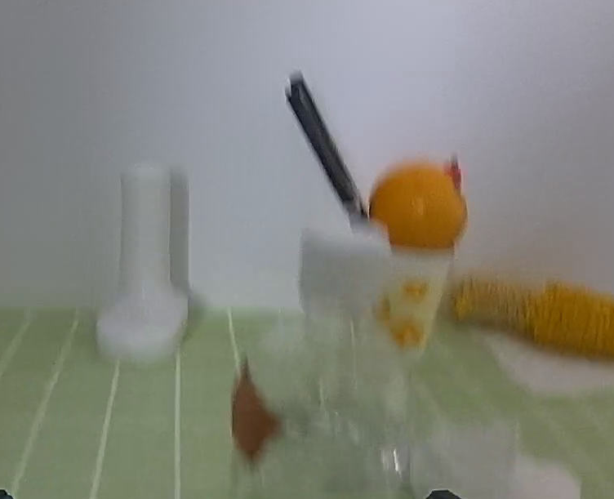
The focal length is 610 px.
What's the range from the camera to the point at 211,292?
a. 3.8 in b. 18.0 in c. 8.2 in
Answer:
b
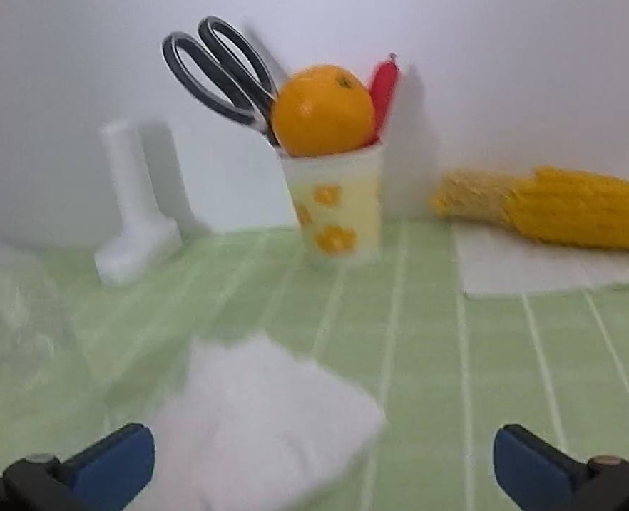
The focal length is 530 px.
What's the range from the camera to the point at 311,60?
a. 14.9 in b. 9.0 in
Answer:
a
